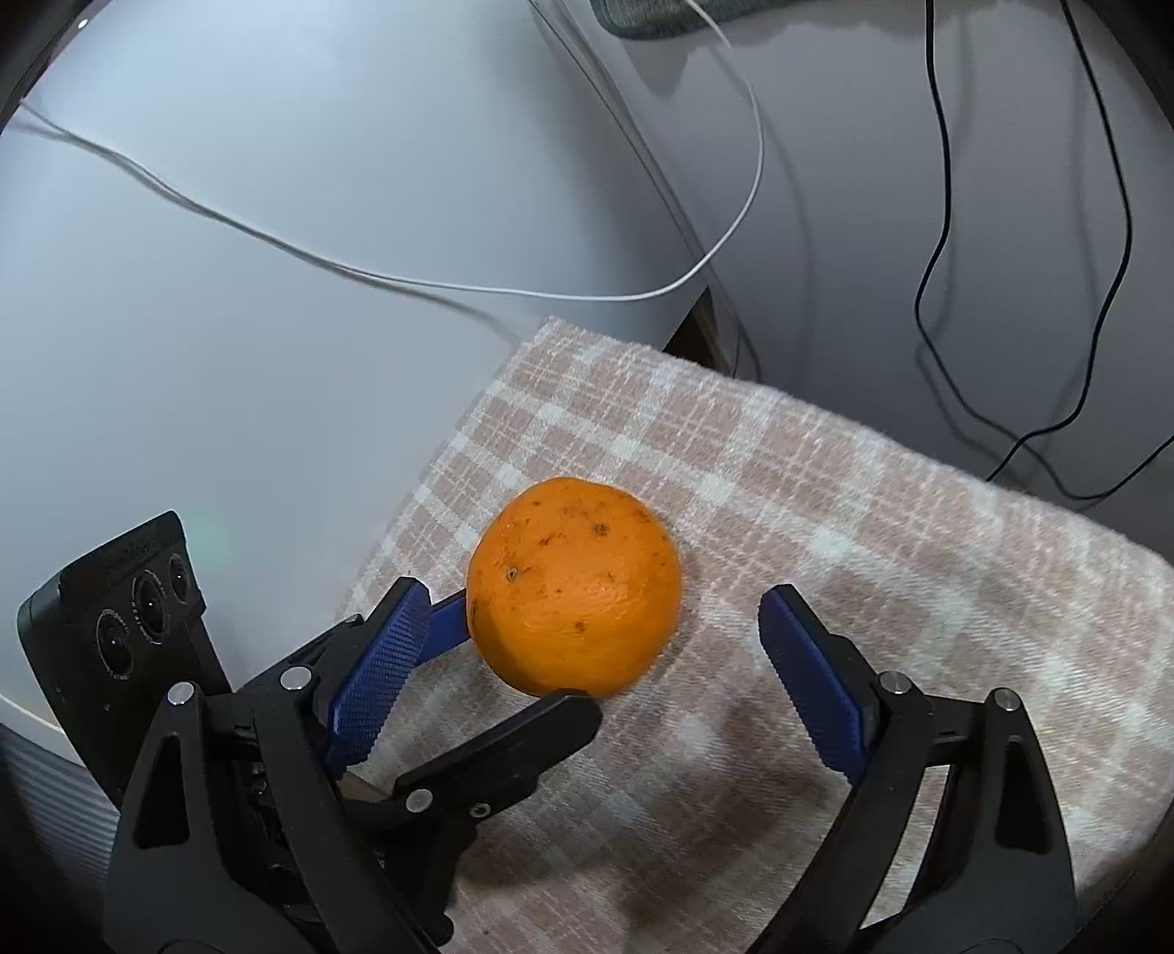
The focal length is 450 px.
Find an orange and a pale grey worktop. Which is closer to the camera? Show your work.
Orange: at (576, 587), depth ≈ 11.0 cm
Pale grey worktop: at (220, 330), depth ≈ 16.5 cm
Comparison: 11.0 < 16.5
Closer: orange
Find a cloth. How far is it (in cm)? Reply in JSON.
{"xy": [880, 529], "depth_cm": 11.4}
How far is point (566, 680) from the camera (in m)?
0.11
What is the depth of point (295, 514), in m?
0.23
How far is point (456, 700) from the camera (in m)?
0.16
